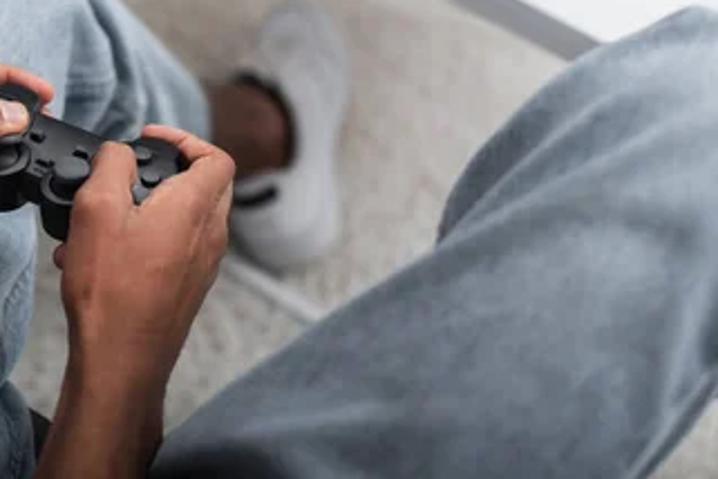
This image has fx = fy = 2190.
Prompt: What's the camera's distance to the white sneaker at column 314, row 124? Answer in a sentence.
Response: Relative to the camera, the white sneaker at column 314, row 124 sits at a depth of 178.2 cm.

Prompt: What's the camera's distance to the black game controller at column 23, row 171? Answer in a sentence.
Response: Relative to the camera, the black game controller at column 23, row 171 sits at a depth of 116.9 cm.

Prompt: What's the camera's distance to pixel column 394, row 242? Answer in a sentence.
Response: Relative to the camera, pixel column 394, row 242 sits at a depth of 180.3 cm.

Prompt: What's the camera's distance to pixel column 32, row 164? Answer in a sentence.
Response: Relative to the camera, pixel column 32, row 164 sits at a depth of 117.2 cm.

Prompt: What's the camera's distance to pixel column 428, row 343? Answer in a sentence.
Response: Relative to the camera, pixel column 428, row 343 sits at a depth of 98.1 cm.

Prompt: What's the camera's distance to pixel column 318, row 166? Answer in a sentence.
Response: Relative to the camera, pixel column 318, row 166 sits at a depth of 176.8 cm.

